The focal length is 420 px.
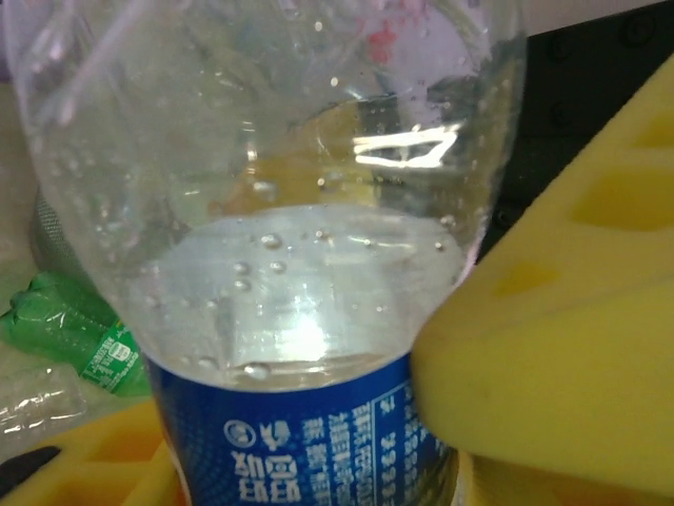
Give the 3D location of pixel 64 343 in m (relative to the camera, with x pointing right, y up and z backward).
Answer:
(-0.203, -0.067, -0.306)

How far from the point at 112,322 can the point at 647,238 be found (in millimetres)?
358

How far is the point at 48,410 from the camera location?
11.77 inches

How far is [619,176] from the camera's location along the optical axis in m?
0.046

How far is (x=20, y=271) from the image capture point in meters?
0.355

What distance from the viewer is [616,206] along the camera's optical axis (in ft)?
0.150

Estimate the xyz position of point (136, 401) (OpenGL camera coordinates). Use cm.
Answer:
(-16.5, -12.2, -33.7)

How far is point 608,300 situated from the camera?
36 mm

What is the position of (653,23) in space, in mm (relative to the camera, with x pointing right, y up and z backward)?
(62, 45, -81)

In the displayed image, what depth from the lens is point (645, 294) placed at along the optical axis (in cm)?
3.4

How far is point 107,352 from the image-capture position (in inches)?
12.27

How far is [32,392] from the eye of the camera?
0.982 ft

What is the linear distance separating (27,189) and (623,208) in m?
0.492

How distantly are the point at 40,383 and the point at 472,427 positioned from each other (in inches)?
14.18

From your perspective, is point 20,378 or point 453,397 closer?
point 453,397

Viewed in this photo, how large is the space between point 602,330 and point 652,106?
34 mm

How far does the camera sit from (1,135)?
0.416 m

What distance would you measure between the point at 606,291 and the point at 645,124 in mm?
29

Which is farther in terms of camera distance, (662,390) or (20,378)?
(20,378)
